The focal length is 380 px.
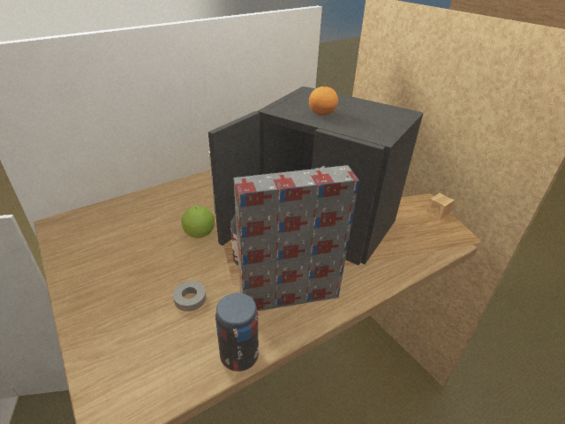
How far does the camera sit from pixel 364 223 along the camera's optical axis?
2.745ft

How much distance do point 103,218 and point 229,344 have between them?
59.5cm

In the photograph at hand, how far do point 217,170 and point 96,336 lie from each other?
41.0 cm

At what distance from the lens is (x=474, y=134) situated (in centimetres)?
111.5

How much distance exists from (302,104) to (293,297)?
439 millimetres

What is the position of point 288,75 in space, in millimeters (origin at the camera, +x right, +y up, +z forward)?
(18, 436, 1230)

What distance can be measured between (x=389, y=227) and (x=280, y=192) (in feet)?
1.60

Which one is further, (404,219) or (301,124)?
(404,219)

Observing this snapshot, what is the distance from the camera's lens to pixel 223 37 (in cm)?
104.5

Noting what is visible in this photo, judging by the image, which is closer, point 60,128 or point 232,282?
point 232,282

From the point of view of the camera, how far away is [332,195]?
658 millimetres

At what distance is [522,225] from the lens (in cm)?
108.6

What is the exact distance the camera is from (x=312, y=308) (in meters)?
0.80

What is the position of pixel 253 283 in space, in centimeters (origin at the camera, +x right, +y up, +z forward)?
(-5.6, -13.9, 74.1)

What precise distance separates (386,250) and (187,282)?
0.48 meters

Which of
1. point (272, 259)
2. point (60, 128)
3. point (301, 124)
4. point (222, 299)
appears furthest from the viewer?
point (60, 128)

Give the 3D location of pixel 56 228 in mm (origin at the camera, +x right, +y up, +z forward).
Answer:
(-597, -43, 983)

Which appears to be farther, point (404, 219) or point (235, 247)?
point (404, 219)

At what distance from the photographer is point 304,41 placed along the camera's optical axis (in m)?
1.20

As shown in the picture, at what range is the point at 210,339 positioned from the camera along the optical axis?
0.73m

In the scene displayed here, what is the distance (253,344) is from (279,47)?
0.88m

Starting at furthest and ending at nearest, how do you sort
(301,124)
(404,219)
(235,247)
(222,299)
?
(404,219)
(235,247)
(301,124)
(222,299)

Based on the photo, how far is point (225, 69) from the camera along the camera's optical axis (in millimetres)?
1096
